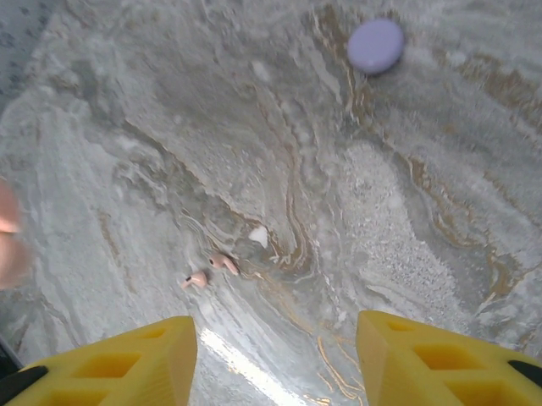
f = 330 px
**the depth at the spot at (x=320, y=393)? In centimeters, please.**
27.3 centimeters

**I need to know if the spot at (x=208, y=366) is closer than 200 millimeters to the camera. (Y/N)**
N

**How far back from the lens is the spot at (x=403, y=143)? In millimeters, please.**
285 millimeters

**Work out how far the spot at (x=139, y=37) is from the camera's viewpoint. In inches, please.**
17.7 inches

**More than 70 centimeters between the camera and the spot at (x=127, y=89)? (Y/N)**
N

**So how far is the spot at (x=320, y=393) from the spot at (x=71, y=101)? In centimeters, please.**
50.1 centimeters

